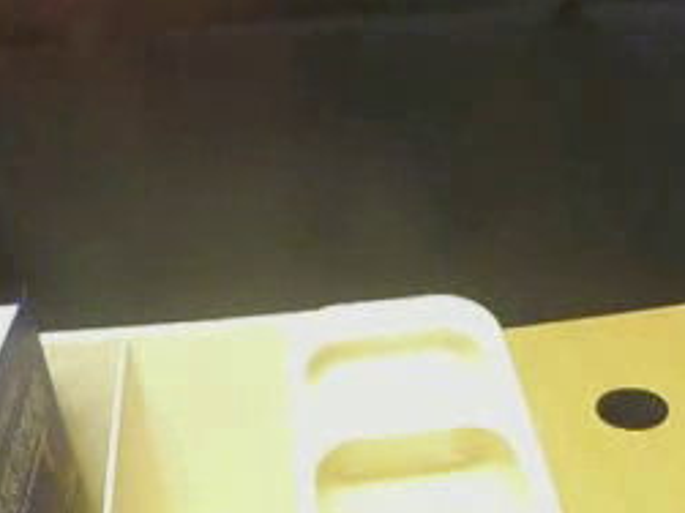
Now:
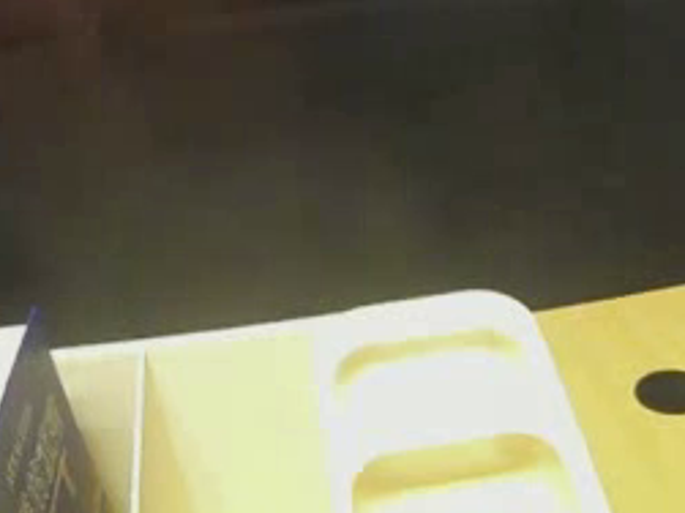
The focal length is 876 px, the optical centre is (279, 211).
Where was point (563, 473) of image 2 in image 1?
[518, 472]
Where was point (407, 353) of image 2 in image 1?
[375, 351]
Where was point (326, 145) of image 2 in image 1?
[309, 156]
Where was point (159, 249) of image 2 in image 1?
[143, 249]
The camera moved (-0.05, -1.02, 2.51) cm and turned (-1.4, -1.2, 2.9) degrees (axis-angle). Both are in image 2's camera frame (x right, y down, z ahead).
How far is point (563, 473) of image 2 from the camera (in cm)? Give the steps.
Same point in image 1: (518, 472)
Lens distortion: too large to triangulate
Depth by eye ≈ 32.1 cm
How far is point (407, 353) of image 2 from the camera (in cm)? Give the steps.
Same point in image 1: (375, 351)
Lens distortion: too large to triangulate
Depth by eye ≈ 40.2 cm
